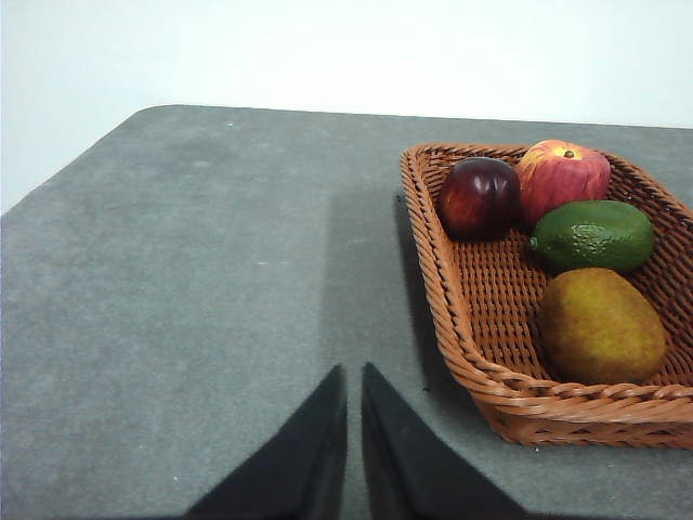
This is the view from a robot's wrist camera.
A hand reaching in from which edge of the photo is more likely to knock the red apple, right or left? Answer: right
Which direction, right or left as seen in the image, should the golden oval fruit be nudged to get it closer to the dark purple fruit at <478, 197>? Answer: left
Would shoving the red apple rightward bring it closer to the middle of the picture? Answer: no
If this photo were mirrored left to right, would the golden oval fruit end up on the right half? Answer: no
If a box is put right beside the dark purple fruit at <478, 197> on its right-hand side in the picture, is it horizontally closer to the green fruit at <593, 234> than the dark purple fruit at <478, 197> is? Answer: yes
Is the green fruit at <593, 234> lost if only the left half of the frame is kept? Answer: yes
